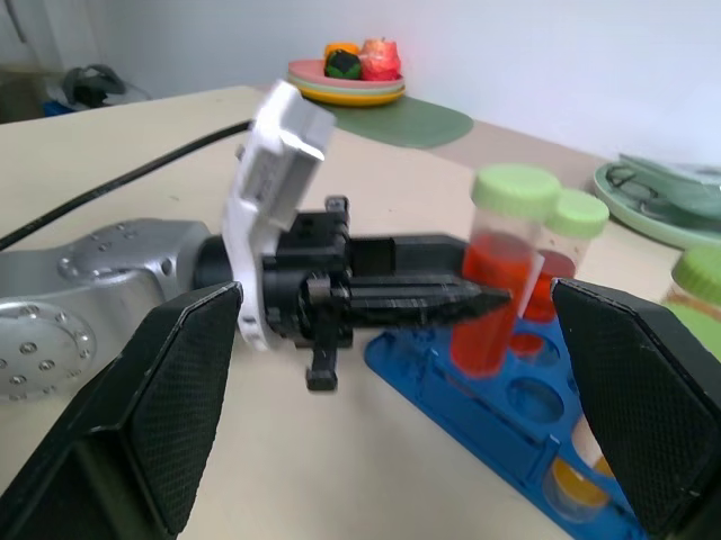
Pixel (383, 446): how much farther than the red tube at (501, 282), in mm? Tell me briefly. 52mm farther.
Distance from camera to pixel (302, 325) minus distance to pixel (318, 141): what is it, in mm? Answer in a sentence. Pixel (302, 325) is farther by 38mm.
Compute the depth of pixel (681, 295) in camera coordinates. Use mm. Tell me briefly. Somewhere near 192mm.
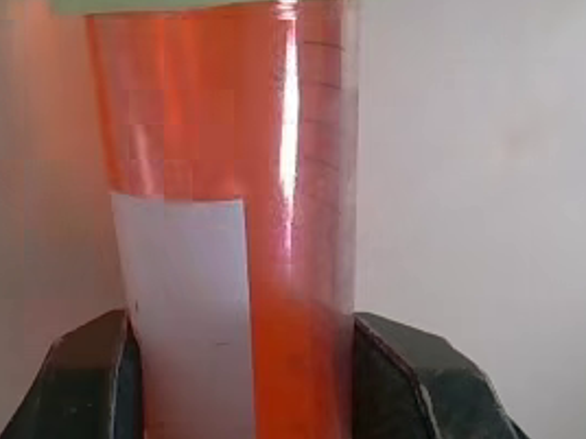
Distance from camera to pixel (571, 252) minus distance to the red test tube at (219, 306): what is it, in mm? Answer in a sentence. Pixel (571, 252) is farther by 67mm.
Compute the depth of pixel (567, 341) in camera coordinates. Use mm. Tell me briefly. Somewhere near 153mm.
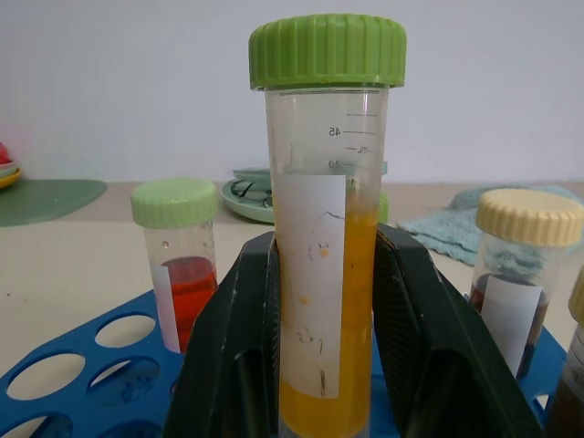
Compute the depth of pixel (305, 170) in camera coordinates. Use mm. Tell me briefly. Somewhere near 76mm.
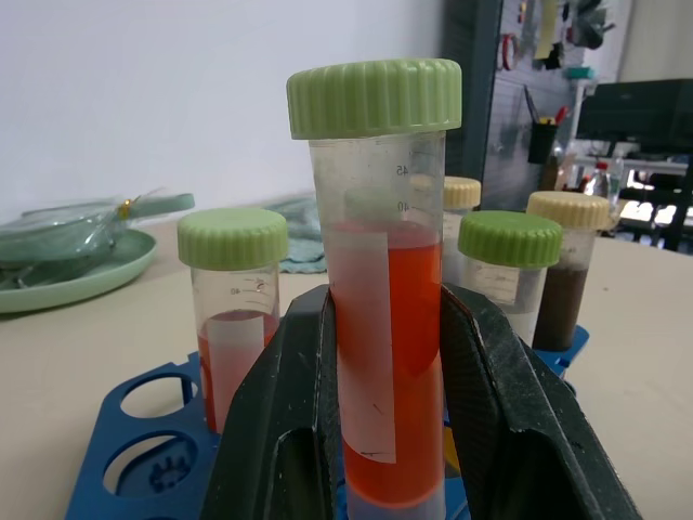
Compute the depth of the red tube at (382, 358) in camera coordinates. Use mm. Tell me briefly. Somewhere near 90mm.
